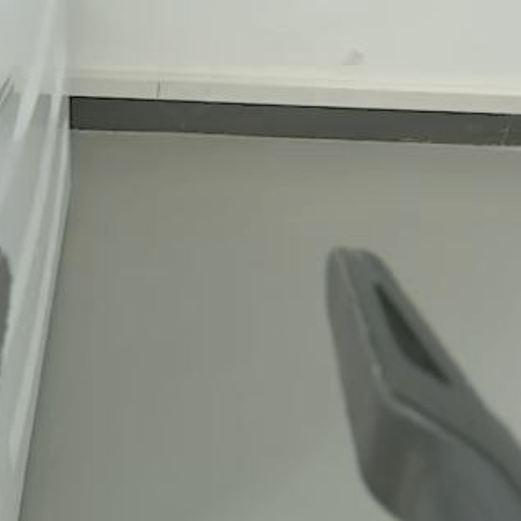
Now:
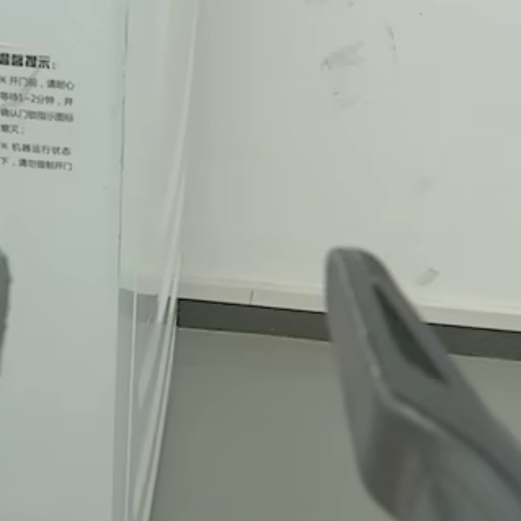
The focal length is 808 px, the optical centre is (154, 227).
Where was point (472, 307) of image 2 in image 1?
[397, 87]
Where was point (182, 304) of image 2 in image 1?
[73, 103]
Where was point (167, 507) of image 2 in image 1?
[65, 330]
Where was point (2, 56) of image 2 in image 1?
out of view
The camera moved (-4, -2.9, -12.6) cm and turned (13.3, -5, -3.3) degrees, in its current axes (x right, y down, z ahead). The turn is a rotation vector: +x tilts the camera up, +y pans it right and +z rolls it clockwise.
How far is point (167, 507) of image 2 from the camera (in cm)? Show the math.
Match in image 1: (65, 330)
Lens distortion: small
Without the rotation = (65, 330) rotated by (-13.3, 5, 3.3) degrees = (121, 525)
Disparity in x = 121 - 167 = -46 px
Pixels from centre = 121 - 154 = -33 px
Depth = (focal length · move right - pixels from centre · move ahead) / disparity = (808 · (-4) - (-33) · (-12.6)) / (-46) = (-3232 - 415.8) / (-46) = -3647.8 / (-46) = 79.3 cm
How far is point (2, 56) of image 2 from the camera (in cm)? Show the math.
Match in image 1: out of view, so can't triangulate
Depth by eye ≈ 30.6 cm
